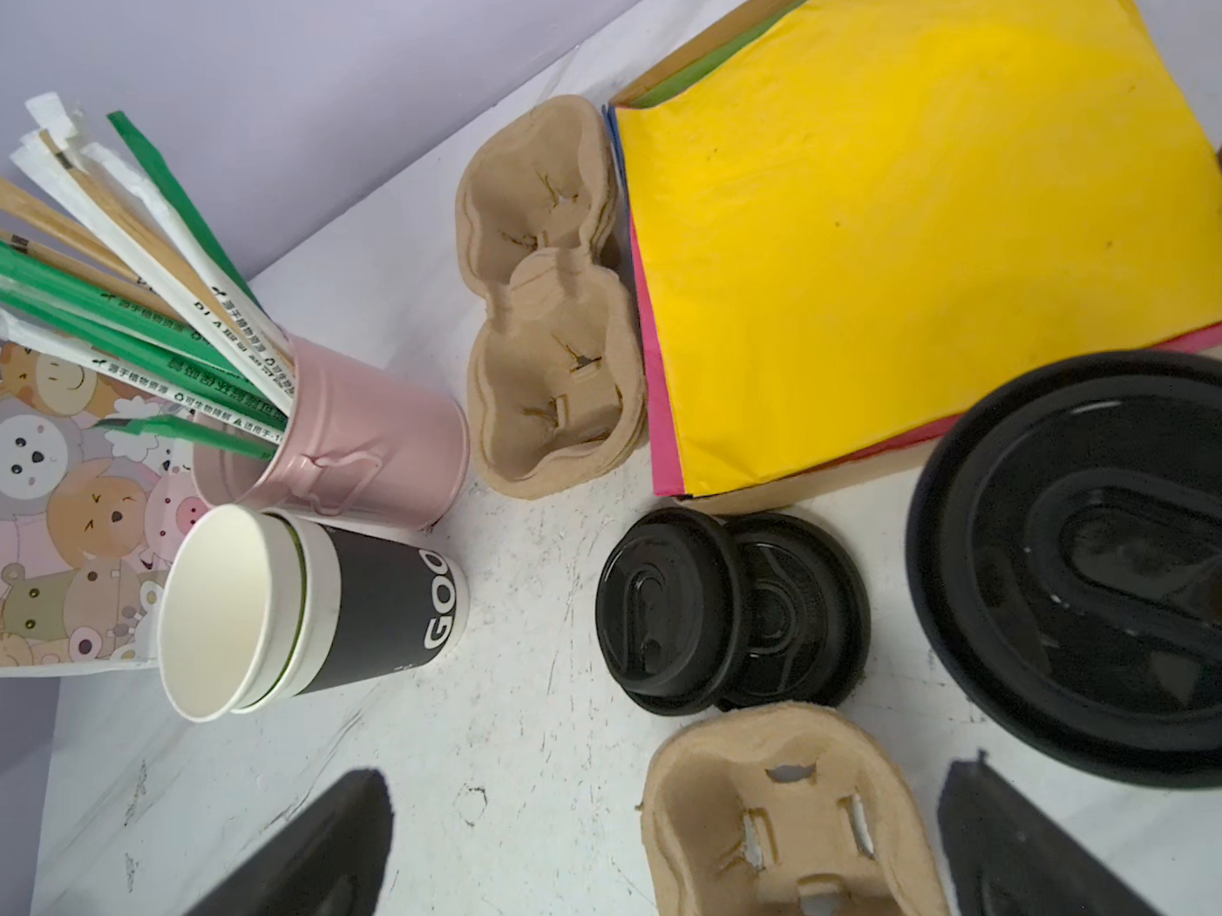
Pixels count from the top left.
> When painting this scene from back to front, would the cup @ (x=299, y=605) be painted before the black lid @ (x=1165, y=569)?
yes
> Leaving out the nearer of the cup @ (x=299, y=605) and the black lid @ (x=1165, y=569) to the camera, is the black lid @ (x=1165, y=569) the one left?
no
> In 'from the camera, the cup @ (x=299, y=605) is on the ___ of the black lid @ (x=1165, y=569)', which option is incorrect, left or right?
right
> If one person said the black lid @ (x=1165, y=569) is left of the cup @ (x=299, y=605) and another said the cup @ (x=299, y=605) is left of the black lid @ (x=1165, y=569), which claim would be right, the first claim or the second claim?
the second claim
